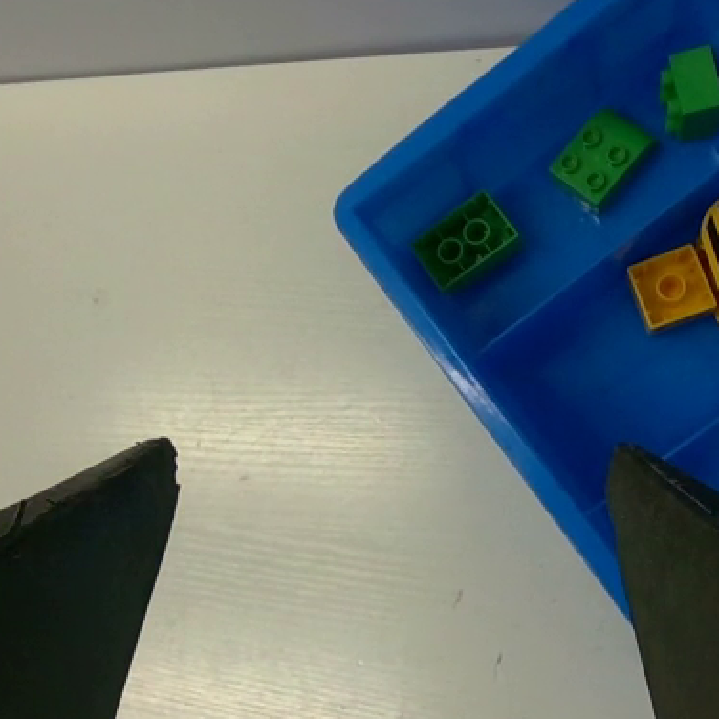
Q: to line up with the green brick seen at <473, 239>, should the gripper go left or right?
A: right
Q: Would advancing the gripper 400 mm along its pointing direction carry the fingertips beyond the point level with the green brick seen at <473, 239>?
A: yes
